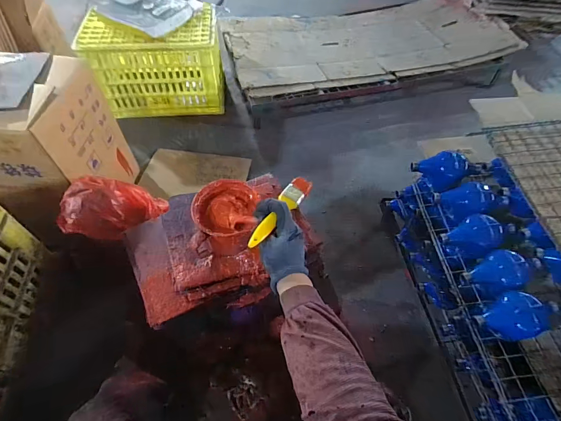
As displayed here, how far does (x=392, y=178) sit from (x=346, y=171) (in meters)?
0.175

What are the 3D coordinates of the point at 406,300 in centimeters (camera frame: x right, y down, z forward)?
(35.9, 25.6, 93.3)

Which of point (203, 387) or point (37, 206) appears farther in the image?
point (37, 206)

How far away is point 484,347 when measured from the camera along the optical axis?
0.687m

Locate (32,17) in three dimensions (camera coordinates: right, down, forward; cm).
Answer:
(-104.8, -81.3, 138.1)

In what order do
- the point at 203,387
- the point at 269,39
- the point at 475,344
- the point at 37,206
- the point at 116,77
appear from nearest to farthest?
the point at 475,344, the point at 203,387, the point at 37,206, the point at 116,77, the point at 269,39

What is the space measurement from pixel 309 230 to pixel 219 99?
2.925 feet

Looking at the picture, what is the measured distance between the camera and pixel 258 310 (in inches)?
33.50

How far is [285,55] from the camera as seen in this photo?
148.2 centimetres

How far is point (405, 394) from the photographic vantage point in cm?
90.0

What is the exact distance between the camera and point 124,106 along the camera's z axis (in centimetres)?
141.8

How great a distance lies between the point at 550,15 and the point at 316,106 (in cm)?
104.3

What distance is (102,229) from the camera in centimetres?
85.3

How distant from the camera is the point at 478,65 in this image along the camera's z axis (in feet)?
4.458

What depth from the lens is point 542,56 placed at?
1487 millimetres

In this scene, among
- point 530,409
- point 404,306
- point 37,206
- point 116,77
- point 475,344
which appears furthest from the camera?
point 116,77

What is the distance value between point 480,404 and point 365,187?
68.4cm

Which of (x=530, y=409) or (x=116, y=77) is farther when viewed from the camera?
(x=116, y=77)

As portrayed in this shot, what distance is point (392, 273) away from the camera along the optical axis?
0.983 meters

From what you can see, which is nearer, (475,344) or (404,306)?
(475,344)

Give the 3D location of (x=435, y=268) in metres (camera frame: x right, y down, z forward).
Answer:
(0.387, 0.145, 0.817)

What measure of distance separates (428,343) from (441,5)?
157.4cm

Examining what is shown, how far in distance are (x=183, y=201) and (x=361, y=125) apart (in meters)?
0.853
